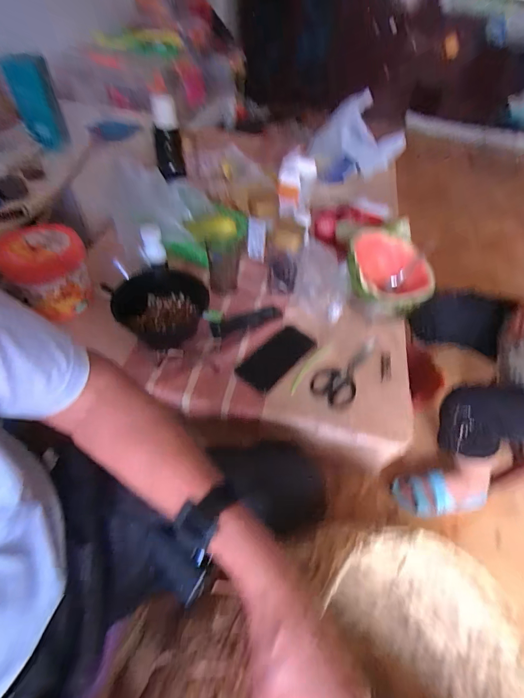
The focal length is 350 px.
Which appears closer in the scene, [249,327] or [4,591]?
[4,591]

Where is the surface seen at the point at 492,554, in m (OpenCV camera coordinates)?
(0.573, 0.511, 0.861)

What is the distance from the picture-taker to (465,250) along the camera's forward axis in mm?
1841

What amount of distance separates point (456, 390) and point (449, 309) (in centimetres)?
22.6

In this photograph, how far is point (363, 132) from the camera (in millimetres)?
1139

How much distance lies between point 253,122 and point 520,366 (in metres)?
2.204

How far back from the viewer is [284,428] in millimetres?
565

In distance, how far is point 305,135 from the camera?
1.800 metres

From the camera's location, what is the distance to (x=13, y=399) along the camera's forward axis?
0.272 meters

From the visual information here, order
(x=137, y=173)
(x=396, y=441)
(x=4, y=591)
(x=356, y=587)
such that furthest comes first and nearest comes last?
1. (x=137, y=173)
2. (x=356, y=587)
3. (x=396, y=441)
4. (x=4, y=591)

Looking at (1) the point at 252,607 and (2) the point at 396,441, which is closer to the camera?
(1) the point at 252,607

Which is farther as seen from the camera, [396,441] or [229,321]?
[229,321]

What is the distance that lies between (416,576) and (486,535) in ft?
1.481

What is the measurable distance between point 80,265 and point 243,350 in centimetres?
33.3

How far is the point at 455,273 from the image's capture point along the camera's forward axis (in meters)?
1.937

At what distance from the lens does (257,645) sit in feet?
0.823

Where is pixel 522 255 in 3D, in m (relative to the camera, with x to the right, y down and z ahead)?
(1.358, -0.489, 1.803)

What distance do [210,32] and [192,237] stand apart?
1.305 meters

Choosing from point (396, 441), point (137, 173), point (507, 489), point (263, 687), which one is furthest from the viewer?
point (507, 489)

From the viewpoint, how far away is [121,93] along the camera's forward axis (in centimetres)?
116.3

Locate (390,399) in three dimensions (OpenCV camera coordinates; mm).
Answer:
(224, 88, 603)

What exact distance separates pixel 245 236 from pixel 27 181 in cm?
50.2

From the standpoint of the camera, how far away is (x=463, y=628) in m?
0.540
